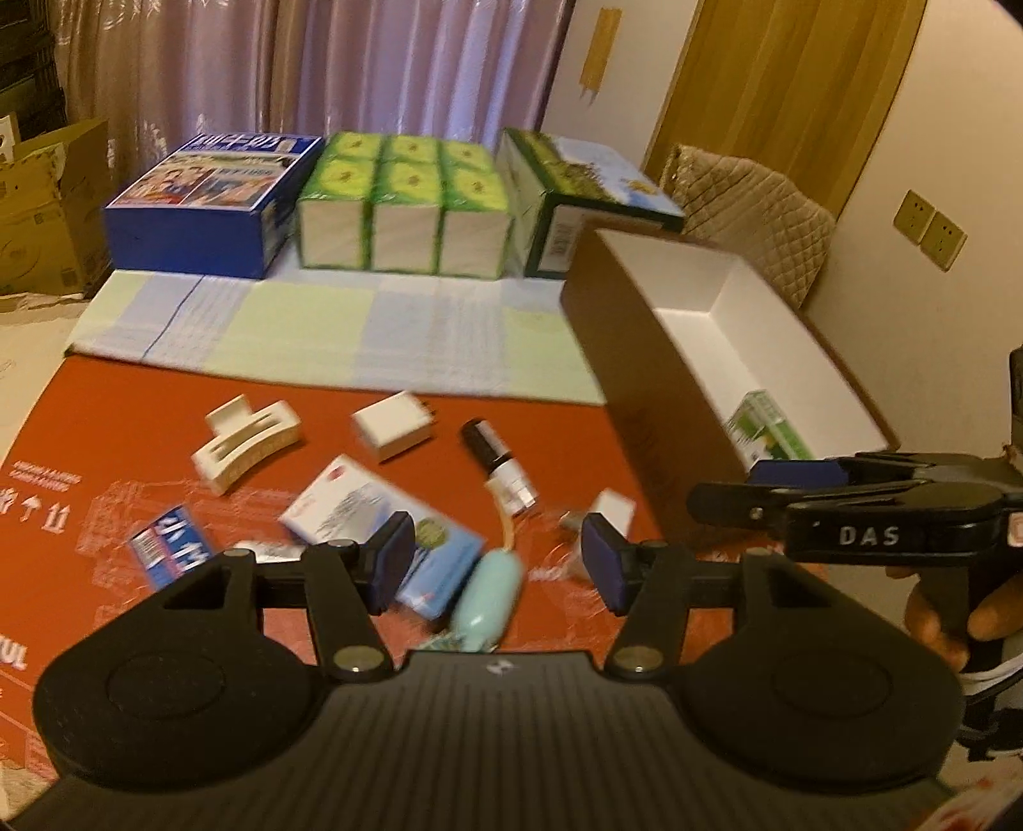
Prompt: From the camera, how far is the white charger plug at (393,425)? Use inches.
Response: Around 14.4 inches

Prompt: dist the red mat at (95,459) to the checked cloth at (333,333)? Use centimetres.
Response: Around 26.6 centimetres

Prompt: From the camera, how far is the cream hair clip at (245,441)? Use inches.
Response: Around 13.2 inches

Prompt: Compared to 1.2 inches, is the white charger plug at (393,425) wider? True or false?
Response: True

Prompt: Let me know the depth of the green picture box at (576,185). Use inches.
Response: Around 21.1 inches

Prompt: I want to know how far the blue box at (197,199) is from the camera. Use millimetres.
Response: Around 422 millimetres

